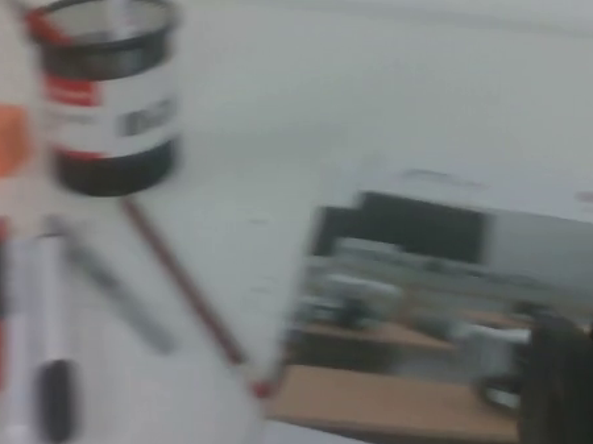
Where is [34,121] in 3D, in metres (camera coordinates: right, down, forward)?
(-0.198, -0.076, 0.600)

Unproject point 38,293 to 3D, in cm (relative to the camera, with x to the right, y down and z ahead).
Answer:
(-13.4, 3.7, 41.1)

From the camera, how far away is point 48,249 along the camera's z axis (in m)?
0.442

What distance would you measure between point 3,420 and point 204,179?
0.745 feet

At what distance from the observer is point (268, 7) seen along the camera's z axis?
819mm

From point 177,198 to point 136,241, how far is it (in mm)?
54

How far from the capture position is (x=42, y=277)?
0.422m

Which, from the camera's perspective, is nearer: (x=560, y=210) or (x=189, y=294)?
(x=189, y=294)

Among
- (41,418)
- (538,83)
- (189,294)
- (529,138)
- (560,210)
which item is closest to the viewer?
(41,418)

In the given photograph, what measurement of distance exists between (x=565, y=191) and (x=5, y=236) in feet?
1.135

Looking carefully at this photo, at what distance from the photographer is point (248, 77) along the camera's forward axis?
674 millimetres

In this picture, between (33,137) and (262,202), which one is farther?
(33,137)

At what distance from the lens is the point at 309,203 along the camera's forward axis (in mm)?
505

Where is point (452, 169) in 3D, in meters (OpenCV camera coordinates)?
(0.104, -0.035, 0.536)

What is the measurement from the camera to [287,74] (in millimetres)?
678

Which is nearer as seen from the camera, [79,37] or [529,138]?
[79,37]

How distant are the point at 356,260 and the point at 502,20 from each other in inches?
16.63

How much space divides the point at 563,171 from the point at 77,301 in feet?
1.052

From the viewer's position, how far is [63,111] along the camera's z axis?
0.482m

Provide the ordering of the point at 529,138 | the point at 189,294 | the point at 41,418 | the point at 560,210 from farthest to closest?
1. the point at 529,138
2. the point at 560,210
3. the point at 189,294
4. the point at 41,418

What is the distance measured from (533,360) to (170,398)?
10.75 inches

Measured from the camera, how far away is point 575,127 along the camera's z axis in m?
0.587

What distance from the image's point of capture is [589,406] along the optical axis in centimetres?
8.6
